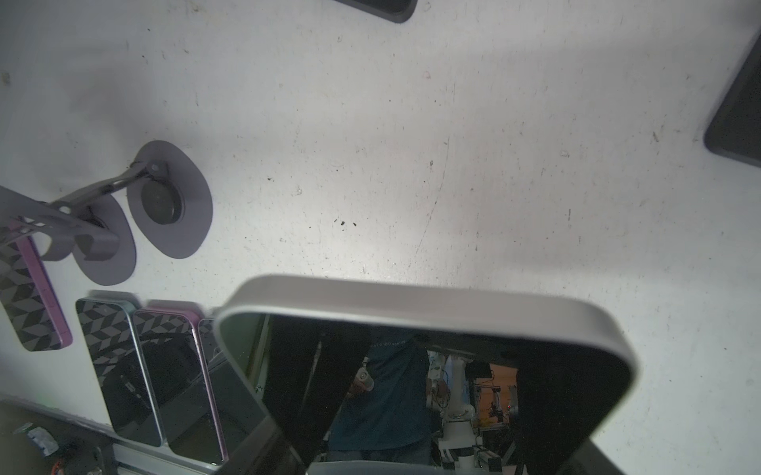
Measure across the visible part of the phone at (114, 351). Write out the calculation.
True size ~ 14.2 cm
Edge pixels: (103, 298), (134, 440)
Size in pixels = sqrt((134 - 103)**2 + (440 - 298)**2) = 145 px
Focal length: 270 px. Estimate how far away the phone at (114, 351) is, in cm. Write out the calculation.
Depth = focal length * true size / size in pixels = 270 * 14.2 / 145 = 26.4 cm
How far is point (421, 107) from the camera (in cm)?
16.1
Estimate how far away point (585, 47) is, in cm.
13.8
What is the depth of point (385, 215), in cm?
17.7
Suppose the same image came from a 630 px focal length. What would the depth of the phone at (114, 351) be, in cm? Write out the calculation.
Depth = focal length * true size / size in pixels = 630 * 14.2 / 145 = 61.7 cm
